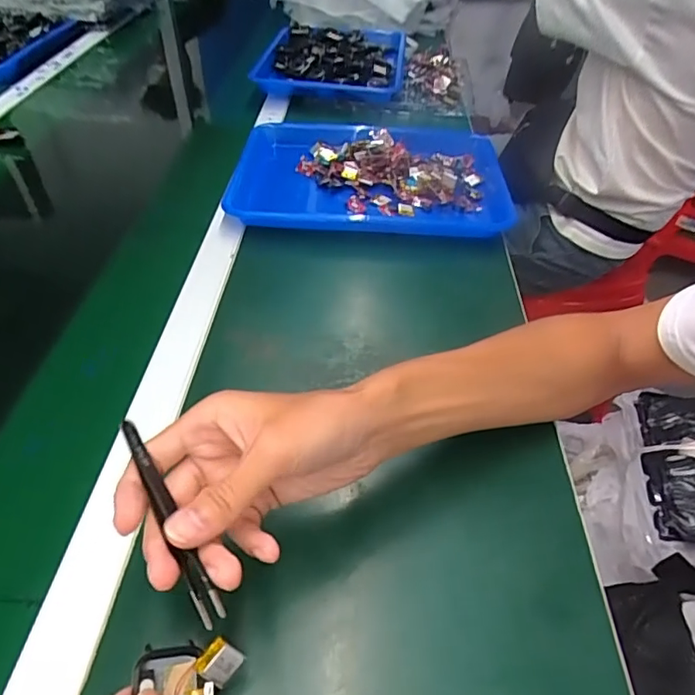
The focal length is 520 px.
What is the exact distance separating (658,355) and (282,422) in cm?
27.7

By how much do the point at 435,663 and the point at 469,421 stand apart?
0.146 metres

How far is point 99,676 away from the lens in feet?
0.959

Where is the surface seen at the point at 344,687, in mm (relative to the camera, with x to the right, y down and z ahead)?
(-2, 186, 287)

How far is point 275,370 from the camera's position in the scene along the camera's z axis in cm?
44.8

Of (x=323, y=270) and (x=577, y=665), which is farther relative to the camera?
(x=323, y=270)

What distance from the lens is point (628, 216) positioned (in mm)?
867

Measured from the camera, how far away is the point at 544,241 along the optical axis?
93.9cm

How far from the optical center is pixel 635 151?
80.3 centimetres

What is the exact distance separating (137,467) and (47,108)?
1.329 meters

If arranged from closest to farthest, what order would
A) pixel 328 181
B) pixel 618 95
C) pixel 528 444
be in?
pixel 528 444 → pixel 328 181 → pixel 618 95

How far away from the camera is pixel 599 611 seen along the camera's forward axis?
1.030 ft

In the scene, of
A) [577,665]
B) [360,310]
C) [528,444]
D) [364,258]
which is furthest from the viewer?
[364,258]

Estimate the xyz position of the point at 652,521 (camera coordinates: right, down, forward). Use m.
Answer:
(0.416, 0.237, 0.715)

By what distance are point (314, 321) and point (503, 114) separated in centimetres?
179.8

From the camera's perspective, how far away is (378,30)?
3.494 ft

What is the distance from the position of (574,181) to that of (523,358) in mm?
654

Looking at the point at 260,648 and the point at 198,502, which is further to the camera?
the point at 260,648

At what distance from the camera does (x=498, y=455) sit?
0.404 m

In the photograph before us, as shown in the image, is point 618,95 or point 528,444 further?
point 618,95

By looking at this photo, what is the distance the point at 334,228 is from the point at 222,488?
1.294 feet

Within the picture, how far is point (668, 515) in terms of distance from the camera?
2.329ft

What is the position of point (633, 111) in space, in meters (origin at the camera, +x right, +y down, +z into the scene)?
(0.412, -0.340, 0.755)
